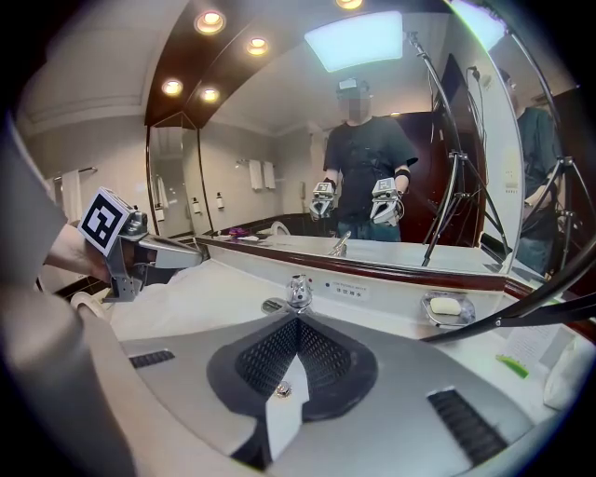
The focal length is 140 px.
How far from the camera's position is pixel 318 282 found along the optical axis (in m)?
0.374

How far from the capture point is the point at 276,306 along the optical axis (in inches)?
14.62

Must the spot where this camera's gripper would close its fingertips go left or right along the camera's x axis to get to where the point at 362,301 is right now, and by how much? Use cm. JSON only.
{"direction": "right", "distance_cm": 16.2}

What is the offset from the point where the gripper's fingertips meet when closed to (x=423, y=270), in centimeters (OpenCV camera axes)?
(25.3, 0.6, 11.7)

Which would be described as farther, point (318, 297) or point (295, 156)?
point (295, 156)

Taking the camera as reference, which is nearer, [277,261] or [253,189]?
[277,261]

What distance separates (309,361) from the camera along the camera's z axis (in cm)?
8.5

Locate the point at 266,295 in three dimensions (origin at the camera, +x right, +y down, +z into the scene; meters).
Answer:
(-0.103, 0.174, 0.425)

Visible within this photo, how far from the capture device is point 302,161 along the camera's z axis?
5.851 ft

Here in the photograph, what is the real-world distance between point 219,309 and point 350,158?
0.949 m

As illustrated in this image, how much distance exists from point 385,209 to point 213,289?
718 millimetres

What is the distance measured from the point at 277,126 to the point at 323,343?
236.1 cm

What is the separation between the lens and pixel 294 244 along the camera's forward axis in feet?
3.099

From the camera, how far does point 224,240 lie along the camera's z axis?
65.0 cm

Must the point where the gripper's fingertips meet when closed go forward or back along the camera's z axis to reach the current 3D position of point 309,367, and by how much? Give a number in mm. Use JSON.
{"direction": "back", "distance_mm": 22}

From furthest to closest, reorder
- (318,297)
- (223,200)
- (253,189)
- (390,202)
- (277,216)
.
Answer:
(277,216) → (253,189) → (223,200) → (390,202) → (318,297)

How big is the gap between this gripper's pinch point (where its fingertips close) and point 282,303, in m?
0.303

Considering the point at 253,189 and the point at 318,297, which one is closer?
the point at 318,297

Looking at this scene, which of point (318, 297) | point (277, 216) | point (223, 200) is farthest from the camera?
point (277, 216)

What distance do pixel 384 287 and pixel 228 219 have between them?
5.237 ft

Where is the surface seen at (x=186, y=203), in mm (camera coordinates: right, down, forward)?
(-1088, -364, 1126)

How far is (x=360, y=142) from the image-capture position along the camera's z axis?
66.7 centimetres

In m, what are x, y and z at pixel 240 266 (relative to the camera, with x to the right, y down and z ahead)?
(-0.263, 0.116, 0.600)

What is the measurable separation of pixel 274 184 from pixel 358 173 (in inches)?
54.77

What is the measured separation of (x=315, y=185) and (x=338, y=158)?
1.065 metres

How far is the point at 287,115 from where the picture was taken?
1.495 meters

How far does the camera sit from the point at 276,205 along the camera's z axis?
6.624 feet
